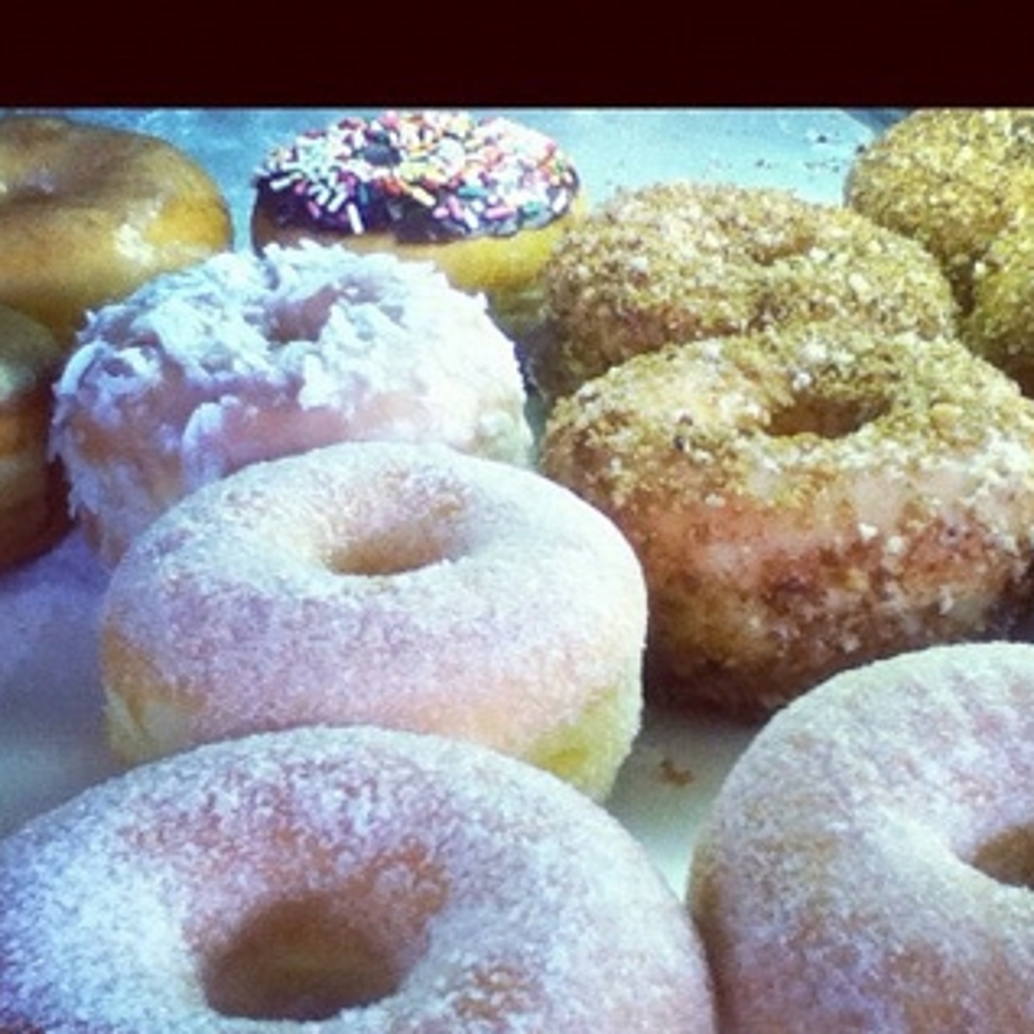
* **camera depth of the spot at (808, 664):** 39.4 cm
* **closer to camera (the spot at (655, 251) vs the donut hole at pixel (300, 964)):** the donut hole at pixel (300, 964)
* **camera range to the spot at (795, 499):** 38.7 cm
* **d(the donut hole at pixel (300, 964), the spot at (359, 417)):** 11.2 cm
